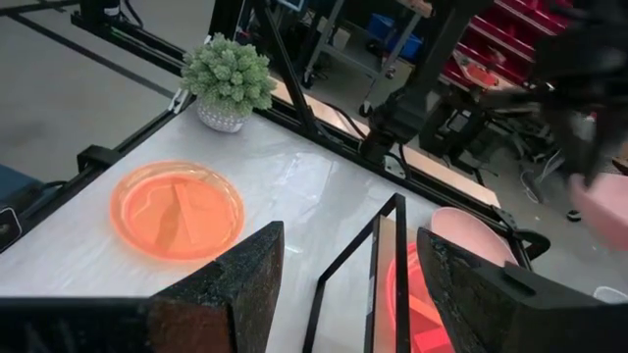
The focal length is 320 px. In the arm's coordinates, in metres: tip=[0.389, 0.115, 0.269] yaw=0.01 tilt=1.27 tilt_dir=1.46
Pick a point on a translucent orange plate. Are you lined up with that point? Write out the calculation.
Translucent orange plate: at (178, 209)
Where the gripper would land if lowered vertically: below the picture
Offset right in the picture ≈ -0.097 m
Offset up in the picture ≈ 0.211 m
Picture right, in the arm's axes = (cos(yaw), sin(yaw)) = (cos(0.01), sin(0.01)) = (1.000, 0.010)
Picture up, in the arm's axes = (-sin(yaw), cos(yaw)) = (-0.010, 1.000)
Move = offset right · picture right + offset up · picture up = -0.097 · (1.000, 0.010) + 0.211 · (-0.010, 1.000) = (-0.099, 0.210) m
Goal = tip + move = (0.389, 0.115) + (-0.099, 0.210) = (0.290, 0.325) m
Distance to move = √((-0.099)² + 0.210²) = 0.232 m
Lined up (within 0.02 m)? 0.232 ≥ 0.02, so no
